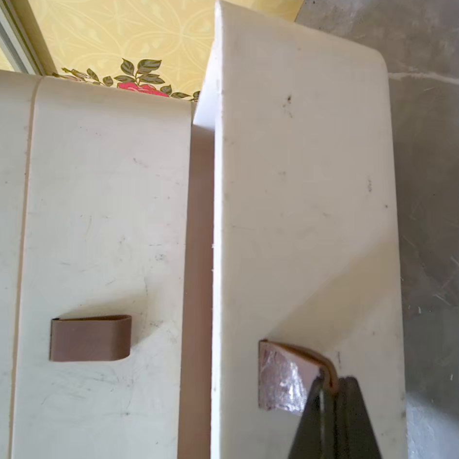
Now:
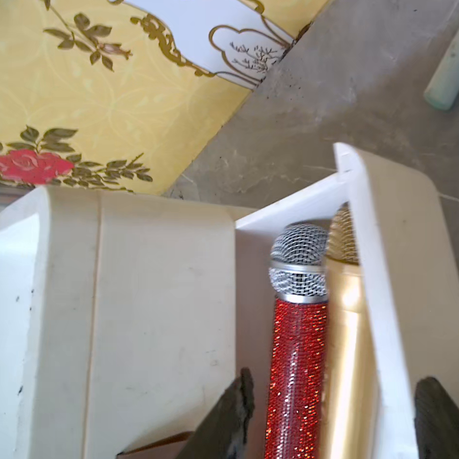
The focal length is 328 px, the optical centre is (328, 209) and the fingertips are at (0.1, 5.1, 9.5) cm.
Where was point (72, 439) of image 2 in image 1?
[7, 296]
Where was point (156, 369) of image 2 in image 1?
[94, 251]
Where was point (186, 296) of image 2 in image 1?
[128, 187]
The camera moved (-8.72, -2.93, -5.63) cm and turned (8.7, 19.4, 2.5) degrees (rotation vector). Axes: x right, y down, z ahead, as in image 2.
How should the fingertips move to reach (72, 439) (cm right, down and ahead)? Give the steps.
In image 1: (7, 296)
Lens distortion: small
Corrected for the turn = (7, 296) rotated by (-8.7, -19.4, -2.5) degrees = (-384, 460)
Shift in x = -384 - 72 = -456 px
Pixels from centre = -384 - 328 = -712 px
Depth = (focal length * move right - pixels from centre * move ahead) / shift = (328 * (-8.72) - (-712) * (-5.63)) / (-456) = (-2860.16 - 4008.56) / (-456) = -6868.72 / (-456) = 15.1 cm
Right of the camera ~ -11.8 cm
Down from the camera ~ 9.9 cm
From the fingertips = (right, down, depth) - fingertips = (-11.8, 9.9, 15.1) - (0.1, 5.1, 9.5) = (-11.9, 4.8, 5.6) cm
Between the fingers? no
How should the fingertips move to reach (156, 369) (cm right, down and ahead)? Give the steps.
In image 1: (94, 251)
Lens distortion: small
Corrected for the turn = (94, 251) rotated by (-8.7, -19.4, -2.5) degrees = (-153, 352)
Shift in x = -153 - 156 = -309 px
Pixels from centre = -153 - 328 = -481 px
Depth = (focal length * move right - pixels from centre * move ahead) / shift = (328 * (-8.72) - (-481) * (-5.63)) / (-309) = (-2860.16 - 2708.03) / (-309) = -5568.19 / (-309) = 18.0 cm
Right of the camera ~ -9.5 cm
Down from the camera ~ 8.2 cm
From the fingertips = (right, down, depth) - fingertips = (-9.5, 8.2, 18.0) - (0.1, 5.1, 9.5) = (-9.6, 3.1, 8.5) cm
Between the fingers? no
